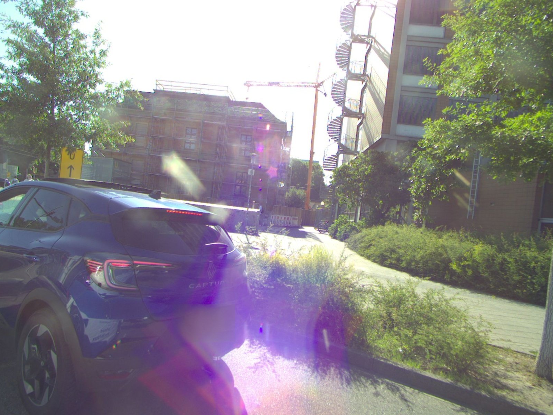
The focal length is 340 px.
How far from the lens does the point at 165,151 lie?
124 ft

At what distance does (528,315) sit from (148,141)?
38546mm

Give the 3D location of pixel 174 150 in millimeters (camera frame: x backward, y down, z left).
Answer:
(-37729, -6095, 11427)

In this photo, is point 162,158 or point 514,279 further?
point 162,158

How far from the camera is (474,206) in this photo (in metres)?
20.2

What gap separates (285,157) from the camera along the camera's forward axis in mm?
41020

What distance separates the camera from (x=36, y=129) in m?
8.41

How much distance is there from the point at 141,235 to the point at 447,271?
9.64 m

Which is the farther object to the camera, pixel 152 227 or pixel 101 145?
pixel 101 145

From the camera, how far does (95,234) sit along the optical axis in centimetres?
229

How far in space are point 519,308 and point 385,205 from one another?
17092mm

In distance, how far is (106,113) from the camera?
10.3 metres

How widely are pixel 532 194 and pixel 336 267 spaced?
15783mm

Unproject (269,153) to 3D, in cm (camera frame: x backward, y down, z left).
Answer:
(-3819, -580, 85)

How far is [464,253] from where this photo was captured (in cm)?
980

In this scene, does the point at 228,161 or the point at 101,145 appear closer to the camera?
the point at 101,145

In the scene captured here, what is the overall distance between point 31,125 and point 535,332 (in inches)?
454

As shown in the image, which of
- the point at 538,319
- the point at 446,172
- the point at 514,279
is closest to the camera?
the point at 538,319

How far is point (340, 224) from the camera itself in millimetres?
24425

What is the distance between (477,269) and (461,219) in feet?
45.2

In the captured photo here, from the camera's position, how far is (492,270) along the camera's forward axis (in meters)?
9.12

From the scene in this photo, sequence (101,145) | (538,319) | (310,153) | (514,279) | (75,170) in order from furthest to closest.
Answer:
1. (310,153)
2. (101,145)
3. (75,170)
4. (514,279)
5. (538,319)

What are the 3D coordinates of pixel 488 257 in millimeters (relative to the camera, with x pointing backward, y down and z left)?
(-9339, 1271, -5600)
